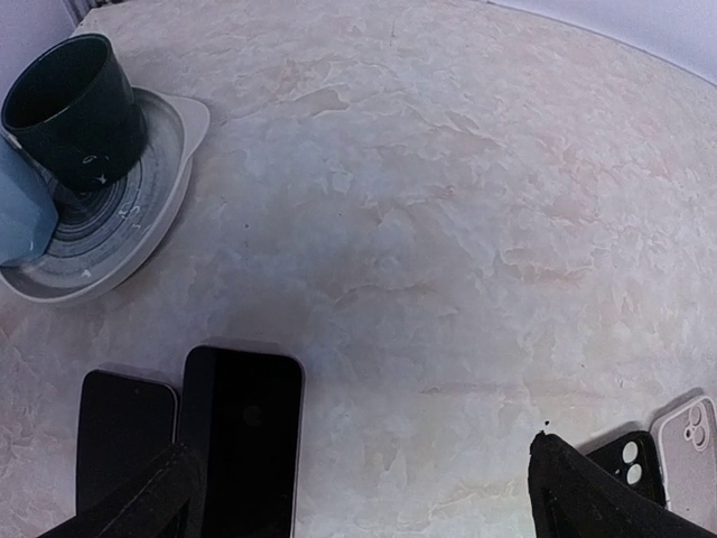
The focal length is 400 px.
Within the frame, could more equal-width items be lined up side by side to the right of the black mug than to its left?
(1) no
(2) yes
(2) yes

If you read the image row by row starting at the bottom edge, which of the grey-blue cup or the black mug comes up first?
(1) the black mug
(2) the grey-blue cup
(2) the grey-blue cup

